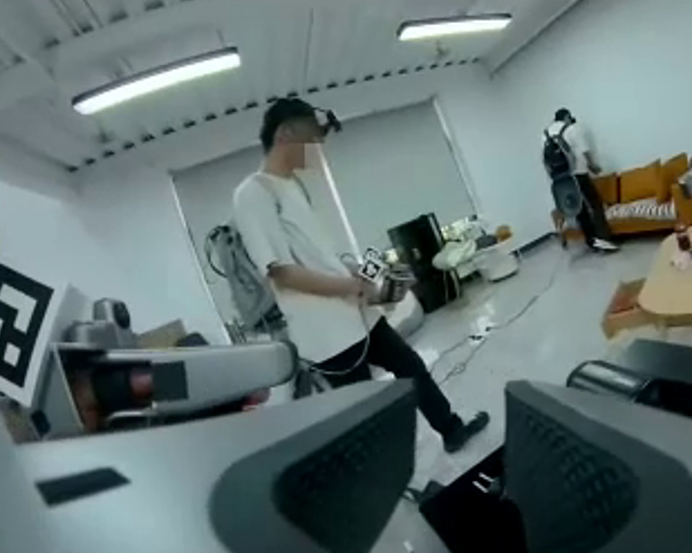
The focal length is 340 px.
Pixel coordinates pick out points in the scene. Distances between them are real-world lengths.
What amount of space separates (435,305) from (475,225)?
127.1 centimetres

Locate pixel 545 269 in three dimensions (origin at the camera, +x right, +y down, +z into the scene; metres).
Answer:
(2.116, -0.017, 3.210)

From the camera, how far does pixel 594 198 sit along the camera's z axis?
8.935 ft

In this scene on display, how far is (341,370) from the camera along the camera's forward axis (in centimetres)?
119.6

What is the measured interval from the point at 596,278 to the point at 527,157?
2.559 m

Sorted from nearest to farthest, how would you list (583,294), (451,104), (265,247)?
1. (265,247)
2. (583,294)
3. (451,104)

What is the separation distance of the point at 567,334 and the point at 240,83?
143.05 inches

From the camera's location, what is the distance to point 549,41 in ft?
9.386

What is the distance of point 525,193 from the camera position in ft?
13.997

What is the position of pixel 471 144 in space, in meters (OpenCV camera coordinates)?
(1.660, -1.812, 4.149)

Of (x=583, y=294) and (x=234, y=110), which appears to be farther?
(x=234, y=110)

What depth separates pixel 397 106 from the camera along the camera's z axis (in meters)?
4.047

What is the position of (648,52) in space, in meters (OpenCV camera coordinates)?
(2.732, -2.091, 1.857)

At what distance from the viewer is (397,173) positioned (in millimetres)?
4198

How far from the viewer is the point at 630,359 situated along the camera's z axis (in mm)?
425

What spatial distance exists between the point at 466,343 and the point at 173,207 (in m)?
3.443

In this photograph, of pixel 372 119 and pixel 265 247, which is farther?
pixel 372 119

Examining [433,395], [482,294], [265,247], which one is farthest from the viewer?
[482,294]

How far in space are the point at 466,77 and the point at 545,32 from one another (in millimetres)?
1353

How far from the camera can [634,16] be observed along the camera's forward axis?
1783 mm

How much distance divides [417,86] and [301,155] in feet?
11.770

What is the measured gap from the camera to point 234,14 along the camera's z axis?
183.2 centimetres

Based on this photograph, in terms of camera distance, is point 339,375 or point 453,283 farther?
point 453,283
